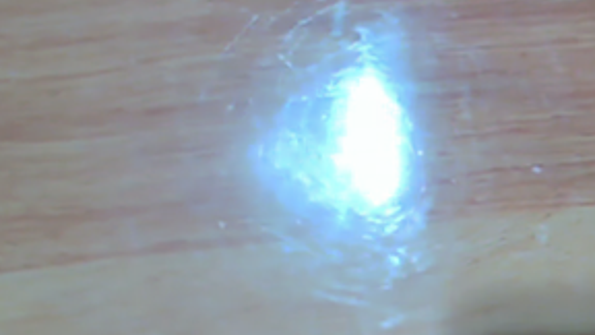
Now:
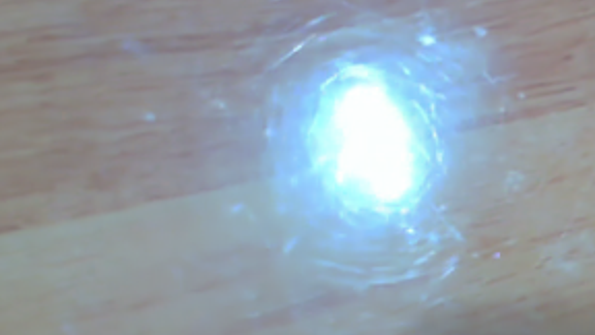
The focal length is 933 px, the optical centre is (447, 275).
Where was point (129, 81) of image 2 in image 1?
out of view
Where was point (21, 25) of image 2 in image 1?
out of view
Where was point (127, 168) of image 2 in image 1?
out of view
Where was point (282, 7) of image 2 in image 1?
out of view
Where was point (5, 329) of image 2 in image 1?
out of view
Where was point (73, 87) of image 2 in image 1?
out of view
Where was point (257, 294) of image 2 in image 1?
out of view
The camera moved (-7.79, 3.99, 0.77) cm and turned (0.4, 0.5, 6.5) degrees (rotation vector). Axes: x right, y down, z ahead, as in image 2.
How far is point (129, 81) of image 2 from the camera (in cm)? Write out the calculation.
In image 1: out of view, so can't triangulate
Depth ~ 22.3 cm
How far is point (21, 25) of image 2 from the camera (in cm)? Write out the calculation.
In image 1: out of view, so can't triangulate
Depth ~ 22.2 cm
